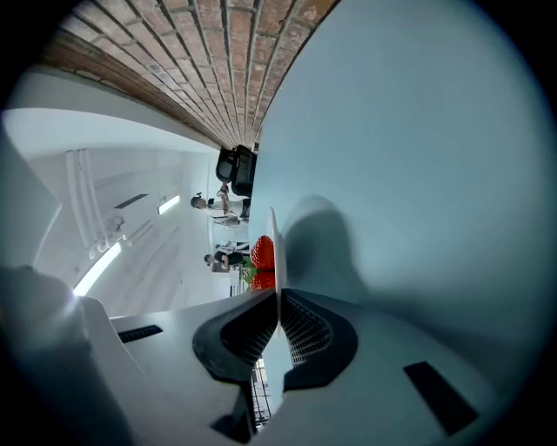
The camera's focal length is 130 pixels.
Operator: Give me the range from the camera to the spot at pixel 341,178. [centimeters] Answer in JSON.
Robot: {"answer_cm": 9.6}
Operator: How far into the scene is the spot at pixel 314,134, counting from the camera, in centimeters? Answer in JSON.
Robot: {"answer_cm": 13.5}
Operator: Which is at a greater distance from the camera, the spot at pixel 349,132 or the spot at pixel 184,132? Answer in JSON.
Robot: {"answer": "spot at pixel 184,132"}
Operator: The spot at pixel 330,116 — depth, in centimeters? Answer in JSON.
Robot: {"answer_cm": 10.4}
